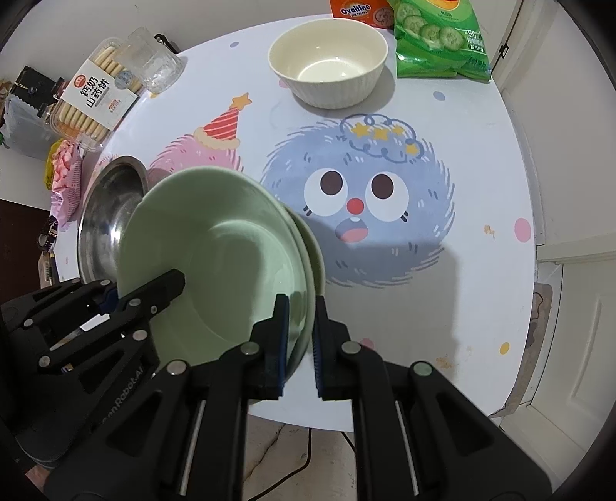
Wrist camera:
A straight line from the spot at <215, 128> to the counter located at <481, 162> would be 30.2 cm long.
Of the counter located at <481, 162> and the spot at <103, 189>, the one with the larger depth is the spot at <103, 189>.
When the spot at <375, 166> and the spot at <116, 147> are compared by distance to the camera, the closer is the spot at <375, 166>.
